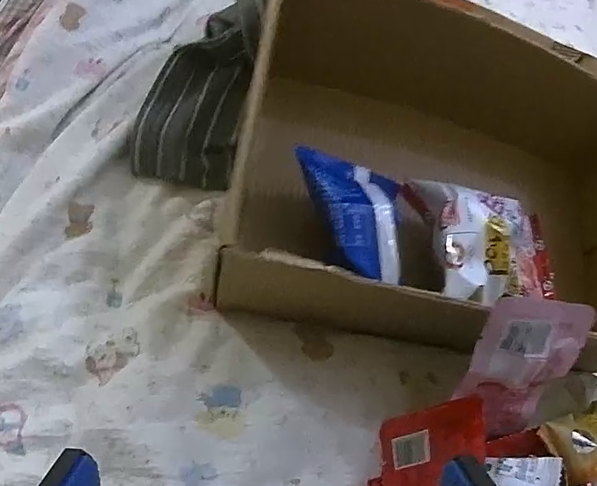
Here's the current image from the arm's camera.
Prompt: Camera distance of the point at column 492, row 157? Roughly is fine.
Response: Roughly 357 millimetres.

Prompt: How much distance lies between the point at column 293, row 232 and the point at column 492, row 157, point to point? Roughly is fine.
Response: Roughly 179 millimetres.

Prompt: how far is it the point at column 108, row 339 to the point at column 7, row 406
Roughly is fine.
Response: Roughly 65 millimetres.

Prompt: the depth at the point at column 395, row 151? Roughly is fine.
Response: Roughly 336 millimetres.

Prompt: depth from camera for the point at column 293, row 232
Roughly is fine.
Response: Roughly 294 millimetres.

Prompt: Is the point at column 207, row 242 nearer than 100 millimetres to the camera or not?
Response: No.

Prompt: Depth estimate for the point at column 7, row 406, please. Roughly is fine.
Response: Roughly 202 millimetres.

